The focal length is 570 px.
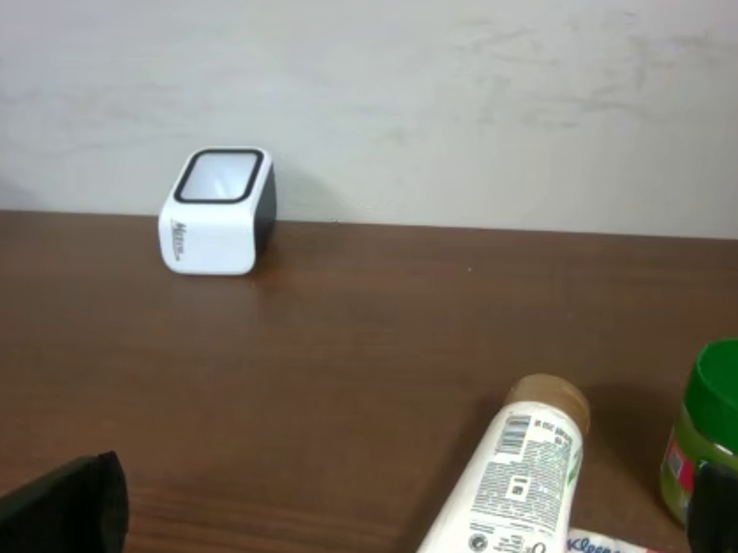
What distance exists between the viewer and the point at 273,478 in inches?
12.75

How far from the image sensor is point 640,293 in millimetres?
490

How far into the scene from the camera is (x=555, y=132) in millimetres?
562

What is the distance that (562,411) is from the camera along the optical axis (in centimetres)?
29.3

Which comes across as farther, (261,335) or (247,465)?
(261,335)

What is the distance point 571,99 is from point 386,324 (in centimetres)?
29.0

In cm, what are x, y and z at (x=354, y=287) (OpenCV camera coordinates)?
(-1.2, 1.0, 51.4)

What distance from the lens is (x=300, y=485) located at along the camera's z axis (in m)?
0.319

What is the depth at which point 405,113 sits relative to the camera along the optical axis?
57.9 cm

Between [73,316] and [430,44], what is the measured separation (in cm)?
40.3

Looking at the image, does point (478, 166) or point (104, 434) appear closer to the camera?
point (104, 434)

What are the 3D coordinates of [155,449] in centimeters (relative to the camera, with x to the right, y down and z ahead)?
(-12.8, 10.5, 34.8)

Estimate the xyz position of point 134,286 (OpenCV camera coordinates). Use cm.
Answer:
(-21.4, 0.9, 53.1)

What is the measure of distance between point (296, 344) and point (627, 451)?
0.242 metres

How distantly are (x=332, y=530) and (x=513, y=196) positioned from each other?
16.31 inches

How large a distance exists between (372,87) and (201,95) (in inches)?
7.16

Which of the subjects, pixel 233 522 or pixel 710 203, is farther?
pixel 710 203

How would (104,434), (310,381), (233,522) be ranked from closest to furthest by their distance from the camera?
(233,522)
(104,434)
(310,381)

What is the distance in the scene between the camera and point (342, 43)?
1.831 ft

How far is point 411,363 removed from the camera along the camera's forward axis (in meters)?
0.412

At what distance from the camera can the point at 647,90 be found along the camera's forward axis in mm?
529

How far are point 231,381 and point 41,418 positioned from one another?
0.398 ft

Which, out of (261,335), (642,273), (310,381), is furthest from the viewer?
(642,273)
